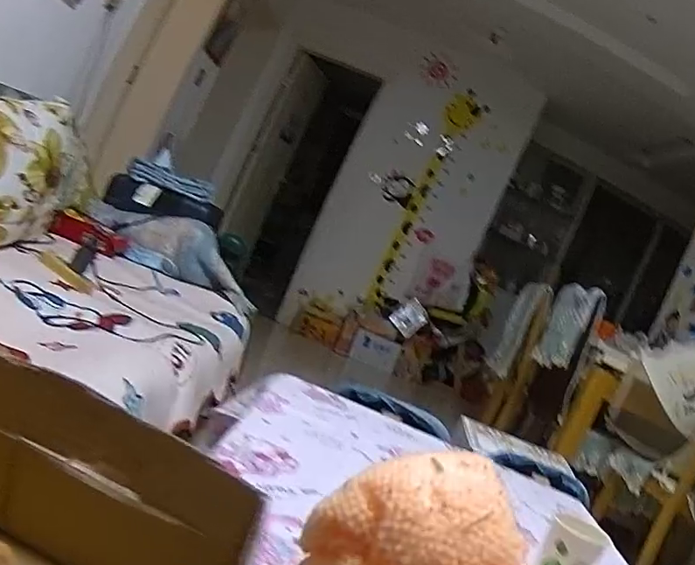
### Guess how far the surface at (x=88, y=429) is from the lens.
27.0 cm

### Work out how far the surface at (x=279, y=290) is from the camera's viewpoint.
428.6 cm

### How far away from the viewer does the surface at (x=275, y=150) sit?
420.5 cm

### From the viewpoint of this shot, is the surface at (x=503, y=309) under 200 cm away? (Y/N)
N

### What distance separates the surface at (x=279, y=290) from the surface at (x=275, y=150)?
91.3 cm

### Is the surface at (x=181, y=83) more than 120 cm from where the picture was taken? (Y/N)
Y

